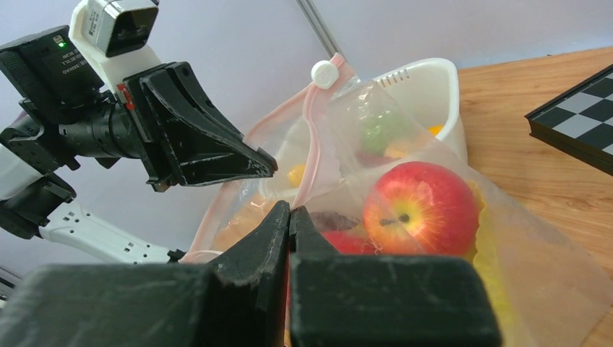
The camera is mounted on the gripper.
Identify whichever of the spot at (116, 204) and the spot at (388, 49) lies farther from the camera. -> spot at (388, 49)
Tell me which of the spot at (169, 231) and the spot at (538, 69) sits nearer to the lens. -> spot at (538, 69)
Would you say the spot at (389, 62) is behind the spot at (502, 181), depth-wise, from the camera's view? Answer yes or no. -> yes
